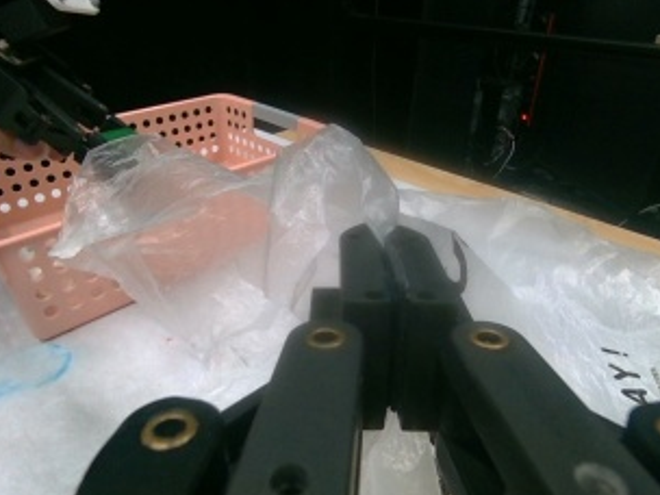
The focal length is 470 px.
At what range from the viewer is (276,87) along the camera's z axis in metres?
1.37

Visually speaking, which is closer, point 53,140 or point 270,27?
point 53,140

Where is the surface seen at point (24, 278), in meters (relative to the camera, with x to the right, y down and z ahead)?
(-0.187, 0.019, 0.293)

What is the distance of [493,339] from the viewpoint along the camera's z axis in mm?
72

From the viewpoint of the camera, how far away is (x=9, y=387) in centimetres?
28.7

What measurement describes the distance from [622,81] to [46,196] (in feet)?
5.45

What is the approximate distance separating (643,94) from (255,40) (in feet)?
3.89

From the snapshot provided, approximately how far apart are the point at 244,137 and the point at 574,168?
5.051ft

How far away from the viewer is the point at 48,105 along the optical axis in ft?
0.96

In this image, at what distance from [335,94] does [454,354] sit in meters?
1.55

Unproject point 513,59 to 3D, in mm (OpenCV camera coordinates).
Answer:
(694, -711, 1762)

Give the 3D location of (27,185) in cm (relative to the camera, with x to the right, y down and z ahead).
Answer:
(-28.7, -5.9, 45.2)

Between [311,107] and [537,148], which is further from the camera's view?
[537,148]

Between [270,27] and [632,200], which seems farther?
[632,200]

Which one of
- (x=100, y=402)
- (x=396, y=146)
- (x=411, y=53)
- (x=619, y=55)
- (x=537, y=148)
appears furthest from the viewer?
(x=537, y=148)

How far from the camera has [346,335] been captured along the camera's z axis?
0.237 ft

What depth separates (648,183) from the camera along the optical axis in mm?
1480

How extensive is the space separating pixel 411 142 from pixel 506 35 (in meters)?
0.52

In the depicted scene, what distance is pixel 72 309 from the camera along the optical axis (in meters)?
0.32

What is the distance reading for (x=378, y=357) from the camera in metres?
0.08

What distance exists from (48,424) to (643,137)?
1721 mm

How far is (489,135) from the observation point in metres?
1.84

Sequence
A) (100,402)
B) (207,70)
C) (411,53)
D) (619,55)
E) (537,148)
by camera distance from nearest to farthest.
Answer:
(100,402)
(619,55)
(207,70)
(411,53)
(537,148)
